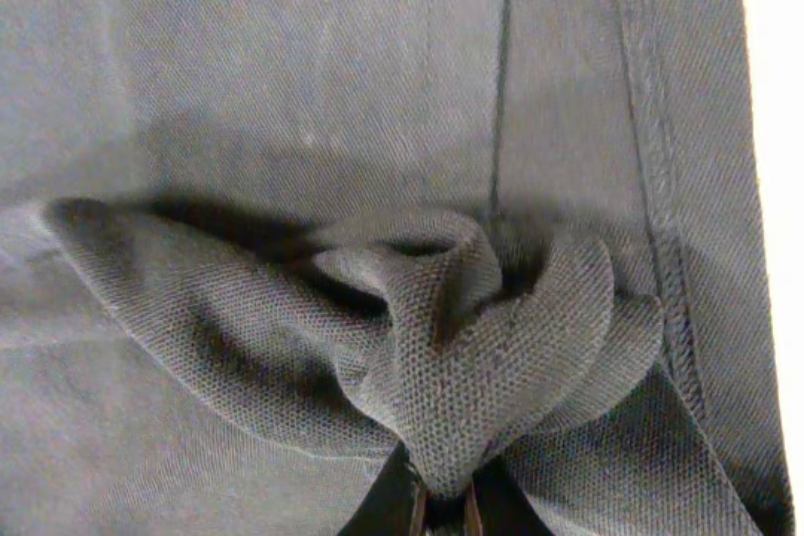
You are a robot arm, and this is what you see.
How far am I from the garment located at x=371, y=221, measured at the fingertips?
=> Around 50mm to the garment located at x=371, y=221.
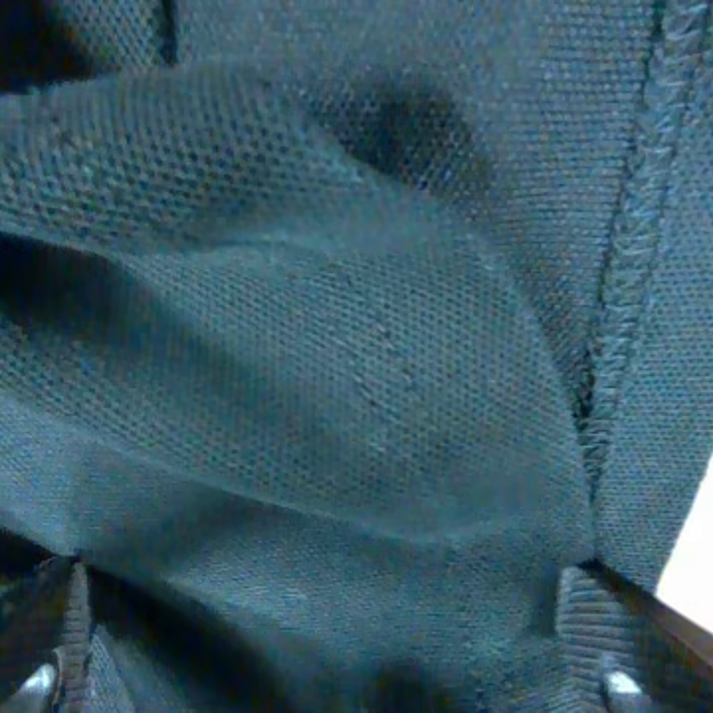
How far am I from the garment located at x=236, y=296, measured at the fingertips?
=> Around 48mm to the garment located at x=236, y=296.
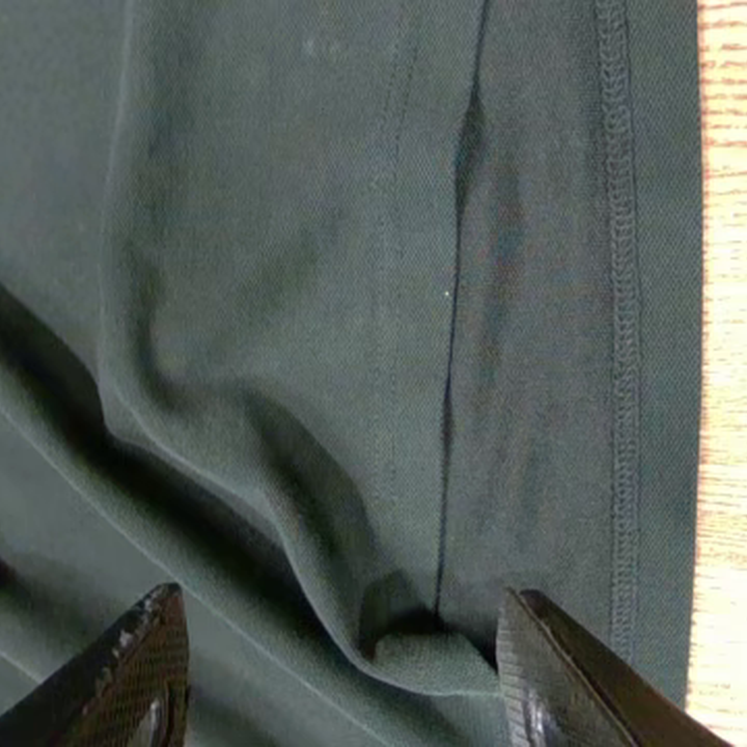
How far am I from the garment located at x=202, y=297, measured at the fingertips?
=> Around 124mm to the garment located at x=202, y=297.
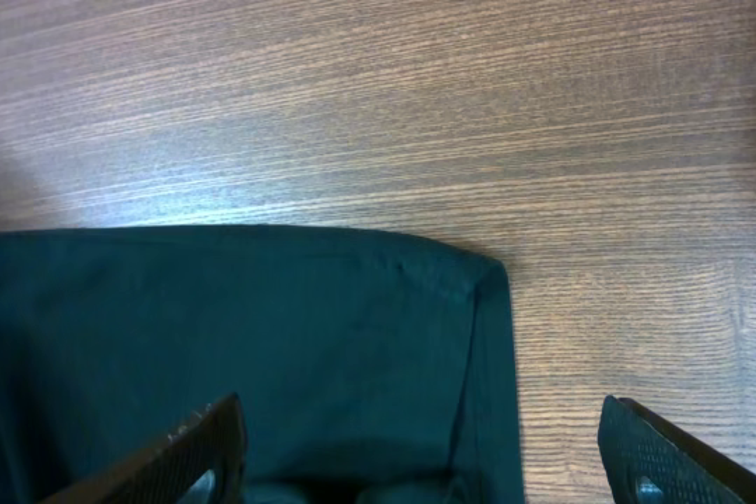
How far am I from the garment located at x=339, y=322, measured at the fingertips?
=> Around 148mm to the garment located at x=339, y=322.
